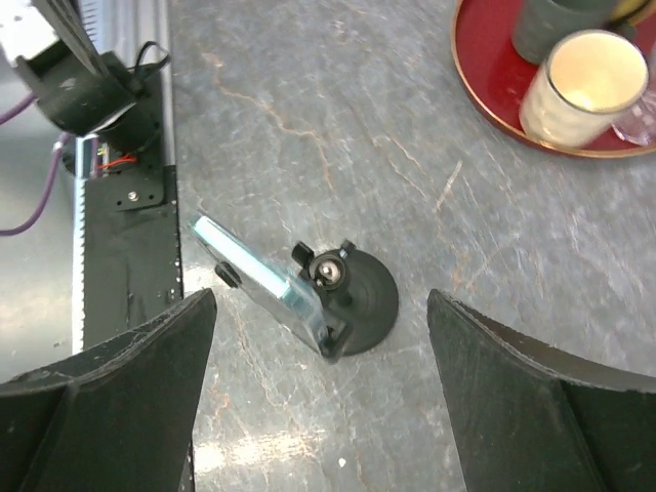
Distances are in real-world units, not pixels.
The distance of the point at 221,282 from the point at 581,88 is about 43.2 cm.
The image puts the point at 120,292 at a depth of 45.2 cm.
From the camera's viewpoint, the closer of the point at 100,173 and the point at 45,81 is the point at 45,81.
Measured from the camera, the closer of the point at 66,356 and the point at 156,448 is the point at 156,448.
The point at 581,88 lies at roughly 40.9 cm from the camera.
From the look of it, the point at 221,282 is 44.6 cm from the camera.
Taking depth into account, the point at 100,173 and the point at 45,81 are 14.8 cm apart.
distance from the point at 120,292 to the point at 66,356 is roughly 9.0 cm
